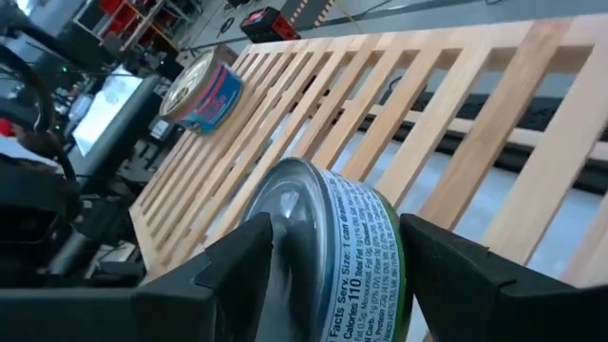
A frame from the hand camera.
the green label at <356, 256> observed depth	0.084m
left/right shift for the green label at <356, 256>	Right: 0.003m
